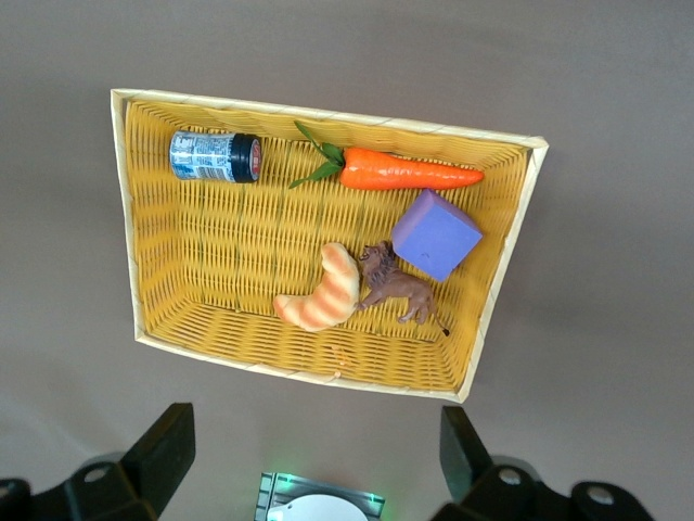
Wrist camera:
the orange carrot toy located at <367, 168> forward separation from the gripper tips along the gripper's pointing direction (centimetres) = 25.7
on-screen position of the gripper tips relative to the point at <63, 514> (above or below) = above
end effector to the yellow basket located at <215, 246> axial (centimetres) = 33.6
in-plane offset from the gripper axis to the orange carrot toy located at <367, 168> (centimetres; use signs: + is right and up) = [+3.0, +12.1]
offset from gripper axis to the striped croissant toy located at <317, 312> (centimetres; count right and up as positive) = [-2.3, -3.3]
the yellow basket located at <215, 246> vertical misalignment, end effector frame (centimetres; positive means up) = +3.9
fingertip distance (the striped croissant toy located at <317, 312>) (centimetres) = 31.2
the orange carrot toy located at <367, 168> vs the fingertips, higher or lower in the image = higher
